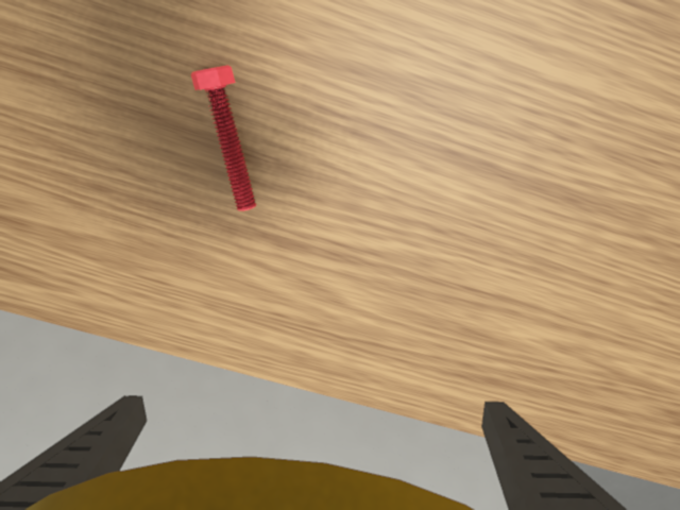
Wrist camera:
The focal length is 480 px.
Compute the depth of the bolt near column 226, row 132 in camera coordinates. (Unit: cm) 34.2 centimetres.
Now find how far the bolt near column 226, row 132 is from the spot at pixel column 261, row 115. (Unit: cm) 3.0 centimetres.
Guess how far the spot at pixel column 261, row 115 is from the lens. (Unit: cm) 35.4 centimetres.
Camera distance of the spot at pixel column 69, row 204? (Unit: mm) 383 millimetres.
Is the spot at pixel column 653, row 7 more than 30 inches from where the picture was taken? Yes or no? No.
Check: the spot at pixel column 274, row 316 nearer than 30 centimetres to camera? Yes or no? No.
